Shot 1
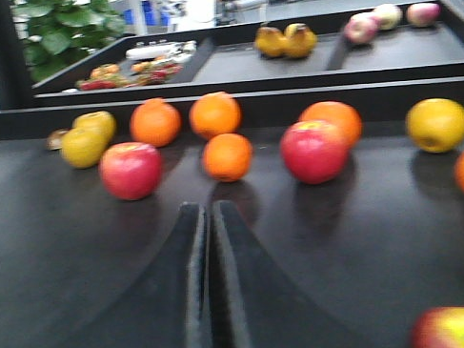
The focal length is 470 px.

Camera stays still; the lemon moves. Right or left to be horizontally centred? left
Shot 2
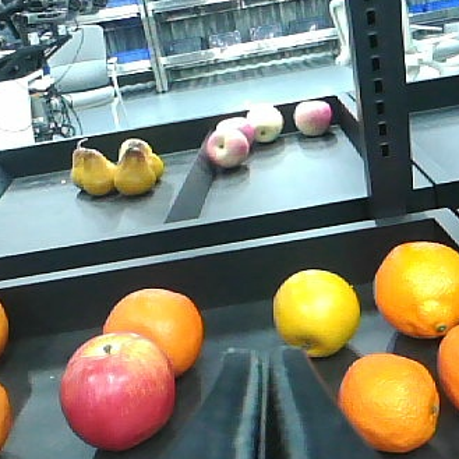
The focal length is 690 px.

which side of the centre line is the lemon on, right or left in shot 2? right
